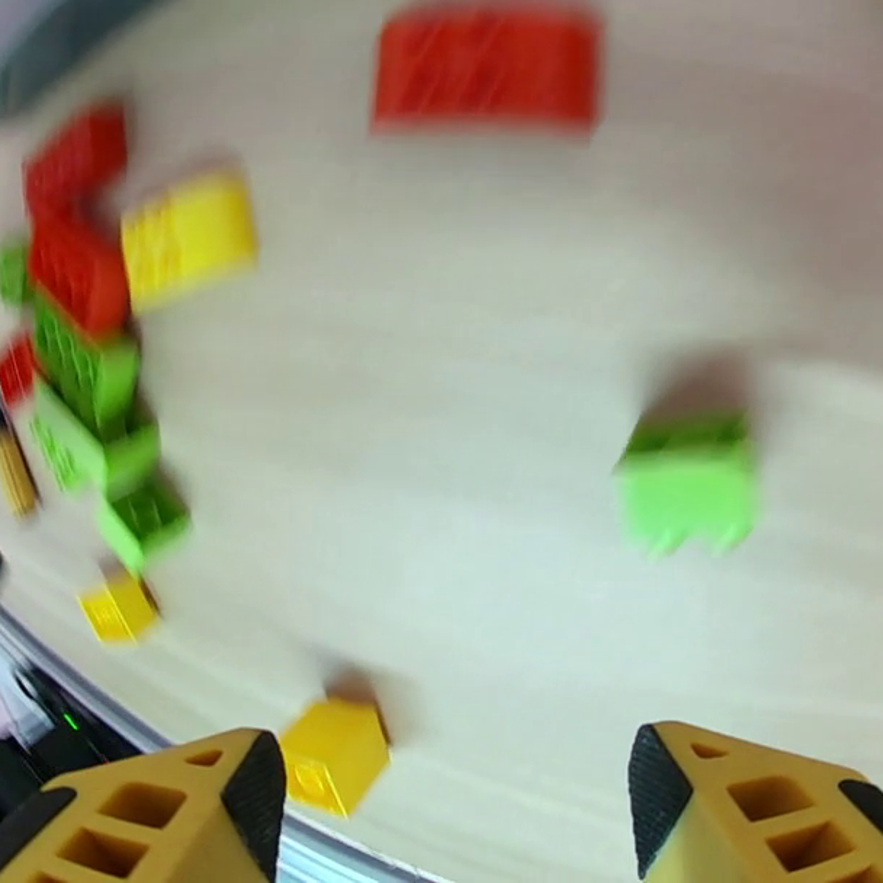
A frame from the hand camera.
**To slide the yellow block seen at 119,612 until it touches the yellow lego seen at 337,747, which way, left or right, must the yellow block seen at 119,612 be pushed as seen in the image?**
right

**After turning the printed photo 180 degrees, which side of the yellow lego seen at 337,747 is the yellow block seen at 119,612 on, right or left?**
right

